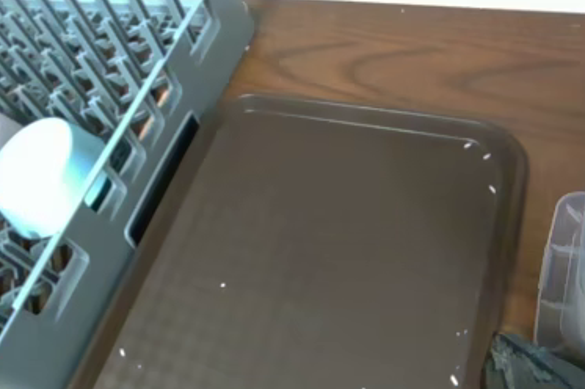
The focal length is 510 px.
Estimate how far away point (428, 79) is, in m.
0.495
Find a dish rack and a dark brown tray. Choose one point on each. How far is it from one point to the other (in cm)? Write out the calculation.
Dish rack: at (163, 61), depth ≈ 47.3 cm
Dark brown tray: at (289, 361), depth ≈ 39.3 cm
Offset across the image ≈ 27.3 cm
Depth offset = 47.3 - 39.3 = 8.0 cm
Distance = √(offset across the image² + depth offset²) = √(27.3² + 8.0²) = 28.4 cm
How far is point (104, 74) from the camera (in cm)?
63.1
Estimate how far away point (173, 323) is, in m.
0.439
